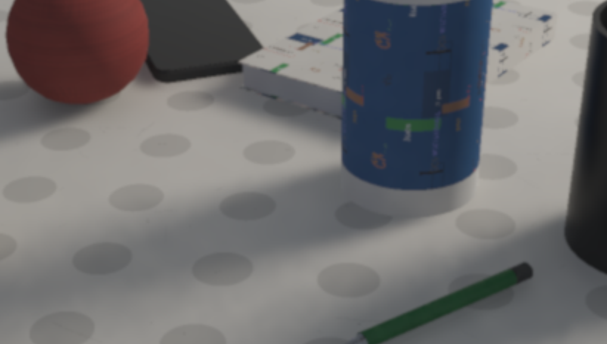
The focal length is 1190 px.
<question>What's the distance from my viewpoint to the phone near (x=194, y=33)? No need to be exact. Write numbers in words.</question>
<answer>Seventy-seven centimetres</answer>
<question>depth of point (x=98, y=129) relative to point (x=429, y=200), how much more
No need to be exact. Write numbers in words.</question>
<answer>Nine centimetres</answer>
<question>How much distance separates the camera from point (x=590, y=92)? No need to be exact. Write numbers in words.</question>
<answer>Fifty-two centimetres</answer>
<question>Estimate how far from the lens point (x=372, y=279) is. No need to be exact. Write numbers in words.</question>
<answer>Fifty-three centimetres</answer>
